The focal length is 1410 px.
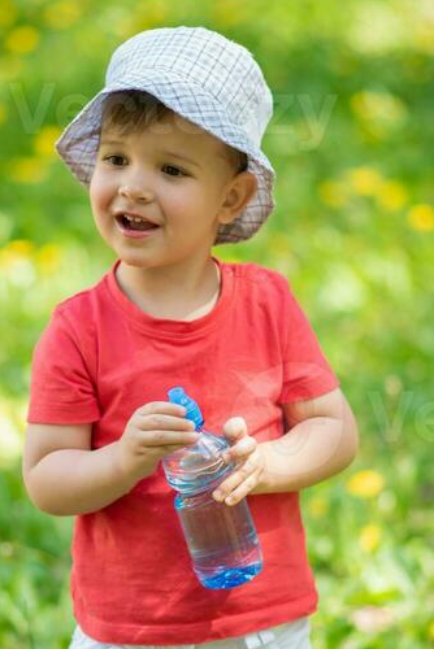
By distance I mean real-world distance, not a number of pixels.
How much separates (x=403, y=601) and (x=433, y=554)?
0.56 feet

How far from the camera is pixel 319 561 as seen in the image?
2892 mm

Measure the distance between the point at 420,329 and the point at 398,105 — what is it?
144 cm

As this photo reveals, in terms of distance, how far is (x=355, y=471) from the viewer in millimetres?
3167

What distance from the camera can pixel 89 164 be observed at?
186 centimetres

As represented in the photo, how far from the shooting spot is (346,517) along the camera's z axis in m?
2.91

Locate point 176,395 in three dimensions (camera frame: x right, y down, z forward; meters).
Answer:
(-0.05, 0.08, 1.64)

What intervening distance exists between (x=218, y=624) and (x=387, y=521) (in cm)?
131

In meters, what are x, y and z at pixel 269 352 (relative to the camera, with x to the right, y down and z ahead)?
(0.07, 0.04, 1.80)

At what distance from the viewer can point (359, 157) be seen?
15.0ft

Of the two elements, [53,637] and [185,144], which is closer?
[185,144]

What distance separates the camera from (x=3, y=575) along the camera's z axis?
9.35 ft

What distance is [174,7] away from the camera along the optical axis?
5.55 metres

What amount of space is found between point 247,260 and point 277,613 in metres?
2.35

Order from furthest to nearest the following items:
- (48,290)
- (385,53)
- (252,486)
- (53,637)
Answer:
(385,53), (48,290), (53,637), (252,486)

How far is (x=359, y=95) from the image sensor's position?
4.91m

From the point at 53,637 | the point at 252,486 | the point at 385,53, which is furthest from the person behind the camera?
the point at 385,53

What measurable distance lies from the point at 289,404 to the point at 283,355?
0.07 m

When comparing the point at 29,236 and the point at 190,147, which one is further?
the point at 29,236

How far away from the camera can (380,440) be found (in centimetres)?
329

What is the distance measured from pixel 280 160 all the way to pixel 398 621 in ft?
7.37

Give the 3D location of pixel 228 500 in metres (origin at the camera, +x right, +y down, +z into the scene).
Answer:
(0.01, 0.21, 1.64)

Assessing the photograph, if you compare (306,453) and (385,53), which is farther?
(385,53)
